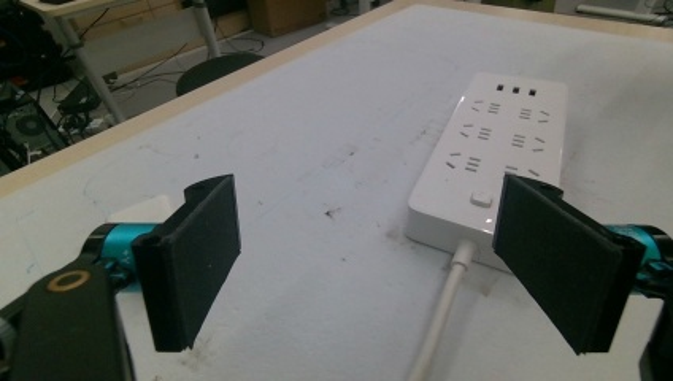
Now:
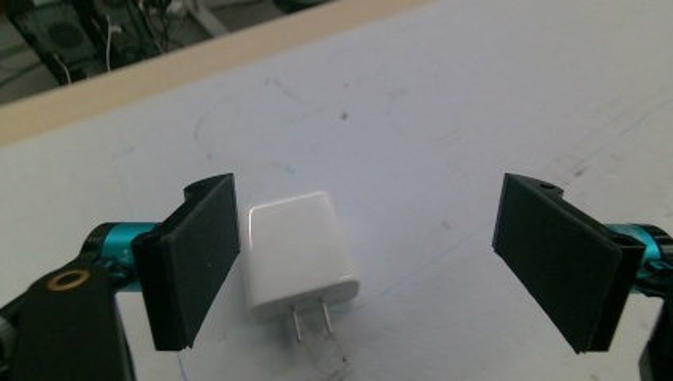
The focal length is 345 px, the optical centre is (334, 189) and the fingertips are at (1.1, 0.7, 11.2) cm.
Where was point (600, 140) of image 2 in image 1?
[369, 132]
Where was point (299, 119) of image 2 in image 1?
[163, 165]
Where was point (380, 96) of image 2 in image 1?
[223, 139]
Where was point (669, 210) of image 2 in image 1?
[405, 161]
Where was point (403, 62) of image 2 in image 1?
[241, 115]
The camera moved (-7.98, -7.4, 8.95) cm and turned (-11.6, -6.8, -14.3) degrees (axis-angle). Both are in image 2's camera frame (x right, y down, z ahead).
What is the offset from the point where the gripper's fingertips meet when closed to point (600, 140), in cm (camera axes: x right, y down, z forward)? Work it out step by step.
In image 1: (369, 132)
Lens distortion: small
Without the rotation = (369, 132) rotated by (11.6, 6.8, 14.3) degrees = (437, 72)
Shift in x = 437 - 600 = -163 px
Pixels from centre = 437 - 334 = 103 px
Depth = (focal length · move right - pixels from centre · move ahead) / shift = (345 · (-7.98) - 103 · 8.95) / (-163) = (-2753.1 - 921.85) / (-163) = -3674.95 / (-163) = 22.5 cm
Right of the camera ≈ 17.6 cm
Down from the camera ≈ -3.2 cm
Offset = (right, down, depth) - fingertips = (17.6, -3.2, 22.5) - (1.1, 0.7, 11.2) = (16.5, -3.9, 11.3) cm
Between the fingers? no
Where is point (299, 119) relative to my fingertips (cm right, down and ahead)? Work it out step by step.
In image 1: (163, 165)
Lens distortion: small
Without the rotation = (163, 165) rotated by (11.6, 6.8, 14.3) degrees = (224, 59)
Shift in x = 224 - 299 = -75 px
Pixels from centre = 224 - 334 = -110 px
Depth = (focal length · move right - pixels from centre · move ahead) / shift = (345 · (-7.98) - (-110) · 8.95) / (-75) = (-2753.1 - (-984.5)) / (-75) = -1768.6 / (-75) = 23.6 cm
Right of the camera = (x - centre x) · depth / focal length = (299 - 334) · 23.6 / 345 = -2.4 cm
Down from the camera = (y - centre y) · depth / focal length = (119 - 189) · 23.6 / 345 = -4.8 cm
Offset = (right, down, depth) - fingertips = (-2.4, -4.8, 23.6) - (1.1, 0.7, 11.2) = (-3.5, -5.5, 12.4) cm
Between the fingers? no
